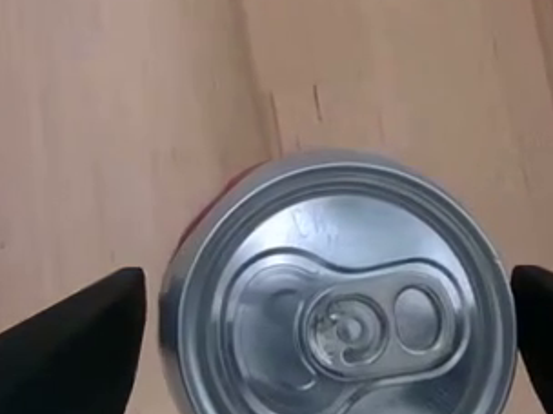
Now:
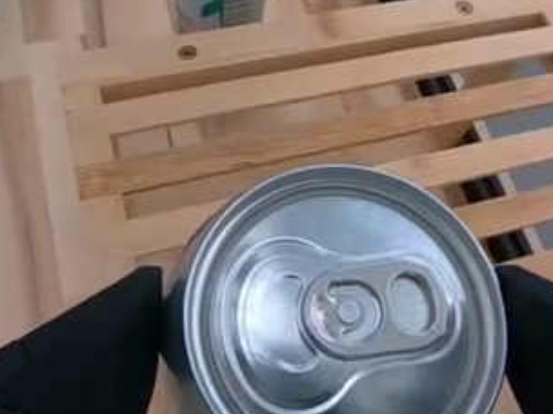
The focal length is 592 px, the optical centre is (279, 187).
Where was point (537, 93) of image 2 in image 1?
out of view
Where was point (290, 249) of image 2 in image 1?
moved
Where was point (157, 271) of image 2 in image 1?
on the gripper
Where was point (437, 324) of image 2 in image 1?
moved
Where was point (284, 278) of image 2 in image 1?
moved
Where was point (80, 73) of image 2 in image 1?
out of view
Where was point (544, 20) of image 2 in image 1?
out of view
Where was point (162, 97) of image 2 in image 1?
out of view
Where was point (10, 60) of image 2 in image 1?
out of view
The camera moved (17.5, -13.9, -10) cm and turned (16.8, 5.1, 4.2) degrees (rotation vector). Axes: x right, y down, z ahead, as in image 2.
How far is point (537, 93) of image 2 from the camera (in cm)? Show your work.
Match in image 1: out of view, so can't triangulate
Depth by eye ~ 27.6 cm
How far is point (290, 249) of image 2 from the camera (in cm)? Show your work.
Match in image 1: it moved, so can't triangulate
Depth by eye ~ 10.0 cm
